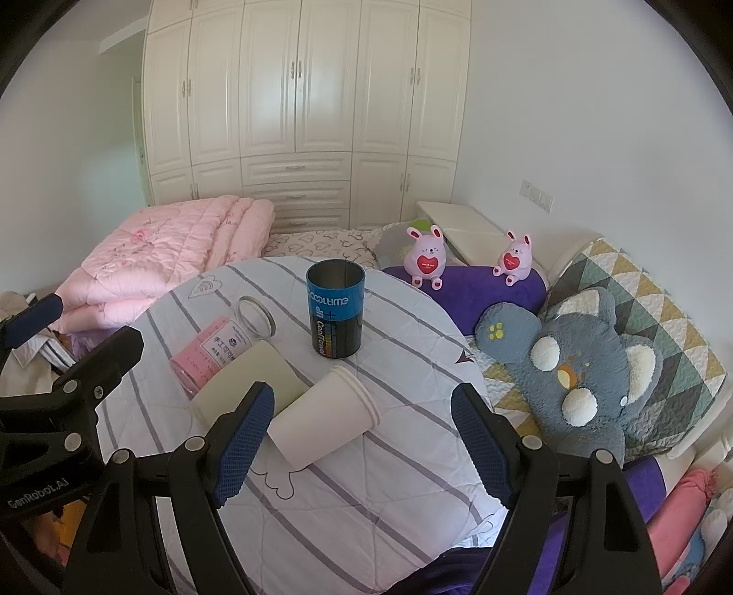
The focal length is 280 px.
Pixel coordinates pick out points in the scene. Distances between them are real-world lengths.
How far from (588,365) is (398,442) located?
0.558 meters

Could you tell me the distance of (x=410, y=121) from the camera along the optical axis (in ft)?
5.337

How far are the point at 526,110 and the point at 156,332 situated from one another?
1.707 m

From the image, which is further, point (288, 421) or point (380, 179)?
point (380, 179)

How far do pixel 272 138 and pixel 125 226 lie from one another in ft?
3.671

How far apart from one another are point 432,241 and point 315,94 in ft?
5.081

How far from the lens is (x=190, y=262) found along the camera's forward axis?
0.868 metres

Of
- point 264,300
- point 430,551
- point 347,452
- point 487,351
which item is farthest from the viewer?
point 487,351

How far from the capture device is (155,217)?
3.896 ft

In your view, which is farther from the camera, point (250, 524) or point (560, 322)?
point (560, 322)

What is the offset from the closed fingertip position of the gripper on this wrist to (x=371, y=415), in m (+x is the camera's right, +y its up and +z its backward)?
(0.008, -0.053, -0.108)

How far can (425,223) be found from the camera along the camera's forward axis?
1.433 metres

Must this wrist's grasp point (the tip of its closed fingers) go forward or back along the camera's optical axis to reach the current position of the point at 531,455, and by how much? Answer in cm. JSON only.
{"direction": "back", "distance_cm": 6.4}

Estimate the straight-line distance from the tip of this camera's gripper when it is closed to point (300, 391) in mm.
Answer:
149

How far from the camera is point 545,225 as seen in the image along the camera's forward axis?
41.74 inches

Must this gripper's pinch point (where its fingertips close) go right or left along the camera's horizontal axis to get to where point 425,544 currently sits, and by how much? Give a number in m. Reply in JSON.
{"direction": "right", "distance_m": 0.056}

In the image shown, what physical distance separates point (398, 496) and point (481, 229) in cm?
150.3

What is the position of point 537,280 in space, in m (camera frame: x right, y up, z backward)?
(0.585, 0.111, -0.803)

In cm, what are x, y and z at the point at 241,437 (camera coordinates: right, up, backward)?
(-4.0, -4.1, -8.1)

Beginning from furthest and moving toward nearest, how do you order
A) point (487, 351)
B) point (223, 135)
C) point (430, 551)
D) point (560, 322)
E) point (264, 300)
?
point (223, 135)
point (487, 351)
point (560, 322)
point (264, 300)
point (430, 551)

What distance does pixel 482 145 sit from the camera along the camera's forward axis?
146.5 centimetres

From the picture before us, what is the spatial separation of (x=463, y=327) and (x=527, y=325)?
0.201 meters

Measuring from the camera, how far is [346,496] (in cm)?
21.9

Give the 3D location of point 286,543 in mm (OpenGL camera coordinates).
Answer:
(-64, -198, -176)

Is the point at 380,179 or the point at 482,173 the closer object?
the point at 482,173

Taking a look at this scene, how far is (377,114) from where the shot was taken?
158.0cm

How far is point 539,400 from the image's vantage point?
0.600 metres
